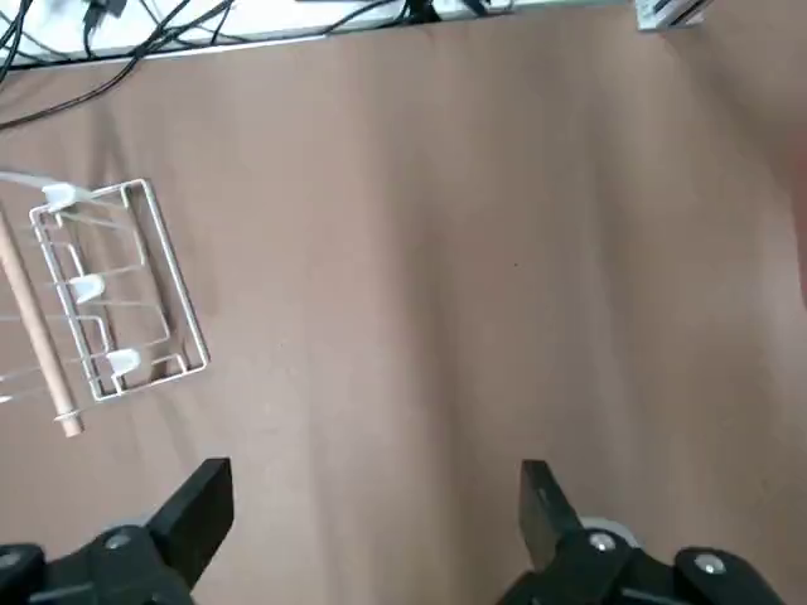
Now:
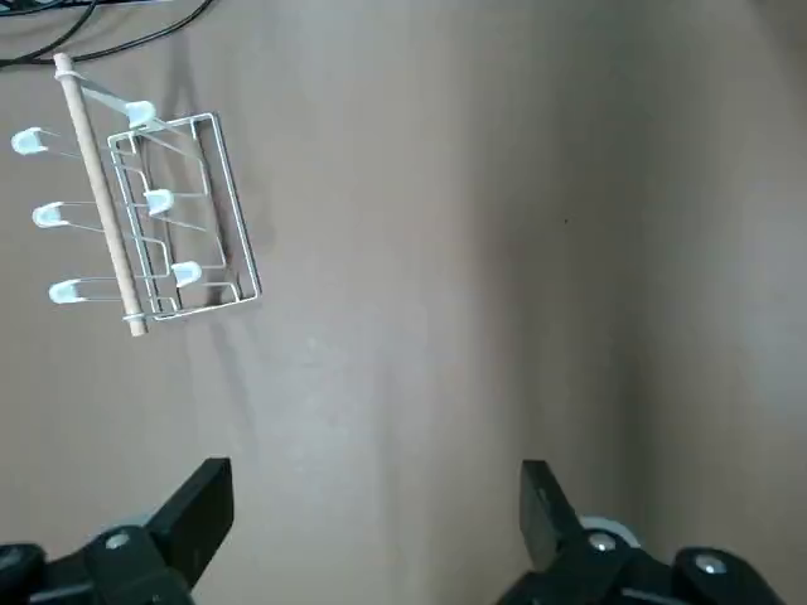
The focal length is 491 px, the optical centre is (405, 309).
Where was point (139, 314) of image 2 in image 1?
[72, 412]
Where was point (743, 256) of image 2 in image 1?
[687, 287]
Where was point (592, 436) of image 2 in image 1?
[560, 477]
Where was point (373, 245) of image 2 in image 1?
[325, 303]
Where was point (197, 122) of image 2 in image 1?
[128, 189]
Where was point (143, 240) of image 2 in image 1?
[77, 318]
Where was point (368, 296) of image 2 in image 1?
[323, 356]
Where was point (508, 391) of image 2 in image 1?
[474, 440]
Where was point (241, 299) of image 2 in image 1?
[189, 370]
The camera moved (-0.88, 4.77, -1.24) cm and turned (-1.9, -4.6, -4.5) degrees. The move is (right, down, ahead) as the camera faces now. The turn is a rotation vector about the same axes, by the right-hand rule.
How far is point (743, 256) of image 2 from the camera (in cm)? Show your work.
In image 1: (687, 287)
Lens distortion: small
Without the rotation = (687, 287) rotated by (1.9, 4.6, 4.5) degrees = (744, 294)
Disparity in y = 294 − 256 = 38 px
Pixels from centre = 294 − 309 = -15 px
Depth = (focal length × move down − pixels from centre × move ahead) ÷ disparity = (491 × 4.77 − (-15) × (-1.24)) ÷ 38 = (2342.07 − 18.6) ÷ 38 = 2323.47 ÷ 38 = 61.1 cm
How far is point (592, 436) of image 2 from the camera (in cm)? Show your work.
In image 1: (560, 477)
Lens distortion: small
Without the rotation = (560, 477) rotated by (1.9, 4.6, 4.5) degrees = (589, 477)
Disparity in y = 477 − 436 = 41 px
Pixels from centre = 477 − 309 = 168 px
Depth = (focal length × move down − pixels from centre × move ahead) ÷ disparity = (491 × 4.77 − 168 × (-1.24)) ÷ 41 = (2342.07 − (-208.32)) ÷ 41 = 2550.39 ÷ 41 = 62.2 cm
